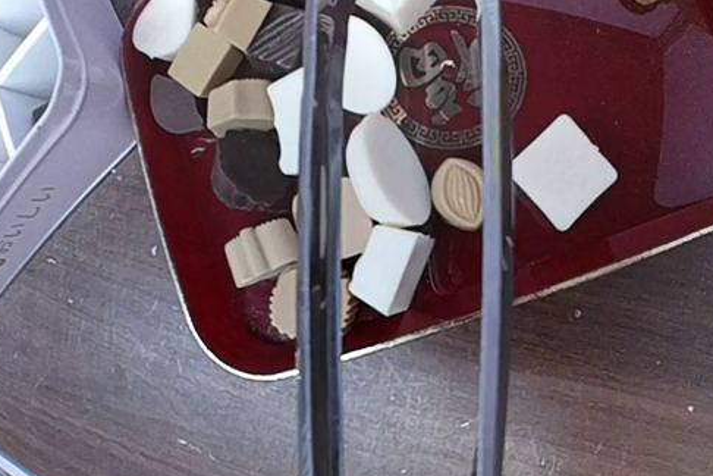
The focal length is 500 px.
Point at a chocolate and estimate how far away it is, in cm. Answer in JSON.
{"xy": [248, 182], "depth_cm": 16.3}
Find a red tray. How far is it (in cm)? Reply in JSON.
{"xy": [681, 87], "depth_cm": 15.4}
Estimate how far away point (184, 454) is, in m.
0.202
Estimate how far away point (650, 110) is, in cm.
15.7
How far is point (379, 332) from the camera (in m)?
0.165
